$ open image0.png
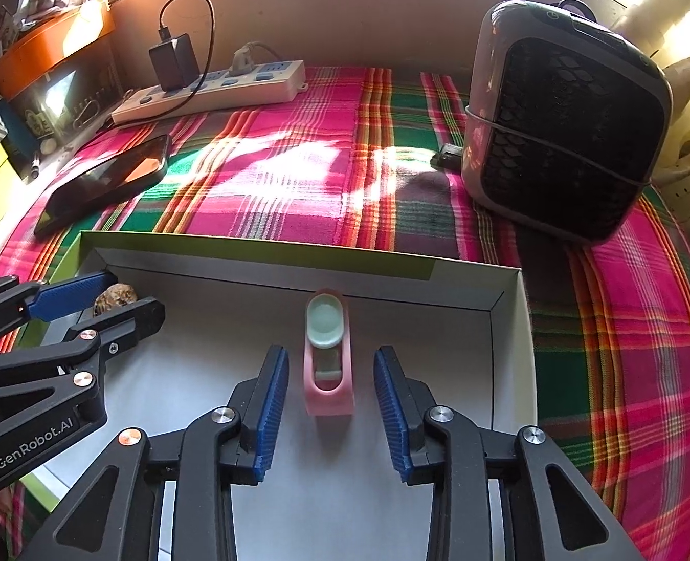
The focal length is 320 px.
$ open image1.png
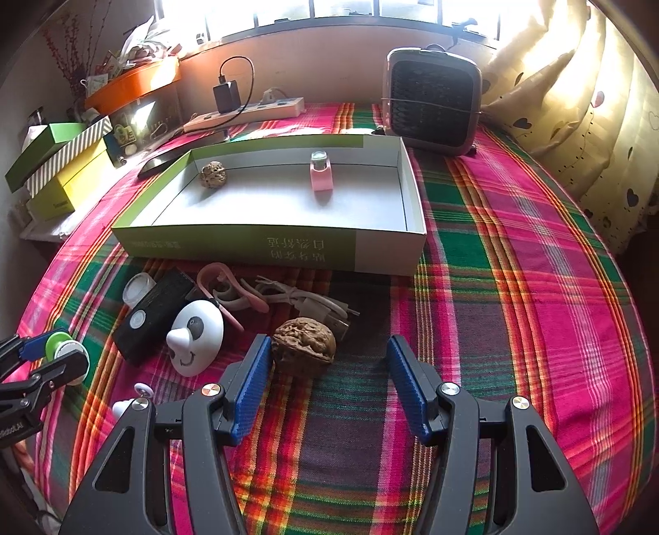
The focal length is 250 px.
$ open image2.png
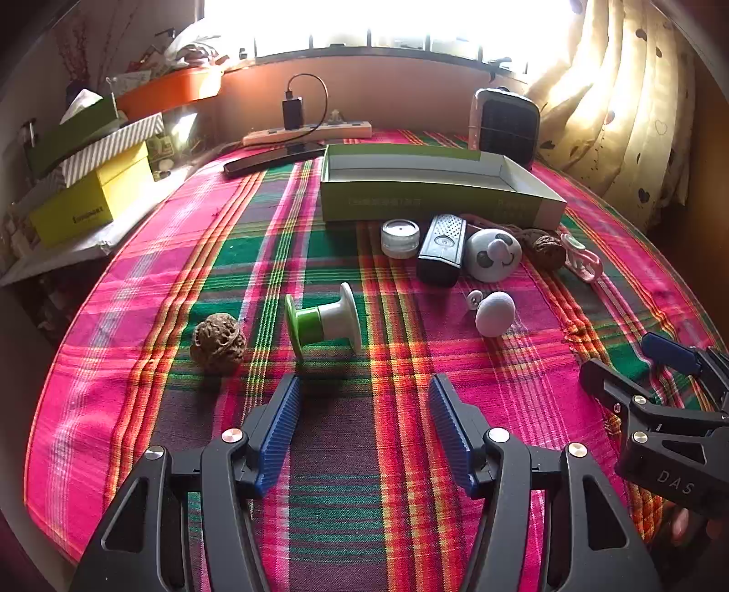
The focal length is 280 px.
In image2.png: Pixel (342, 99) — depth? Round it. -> 21 in
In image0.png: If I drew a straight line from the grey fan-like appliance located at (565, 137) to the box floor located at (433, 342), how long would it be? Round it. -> 5 in
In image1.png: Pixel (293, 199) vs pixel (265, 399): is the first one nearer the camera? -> nope
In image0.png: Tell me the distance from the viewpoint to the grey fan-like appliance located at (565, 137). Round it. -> 5 in
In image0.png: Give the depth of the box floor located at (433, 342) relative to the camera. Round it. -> 5 in
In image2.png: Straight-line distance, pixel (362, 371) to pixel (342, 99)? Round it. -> 26 in
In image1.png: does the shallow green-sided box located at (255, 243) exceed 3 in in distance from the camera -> yep
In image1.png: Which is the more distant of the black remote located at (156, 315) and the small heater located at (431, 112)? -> the small heater
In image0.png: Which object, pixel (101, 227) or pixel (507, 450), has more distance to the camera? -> pixel (101, 227)
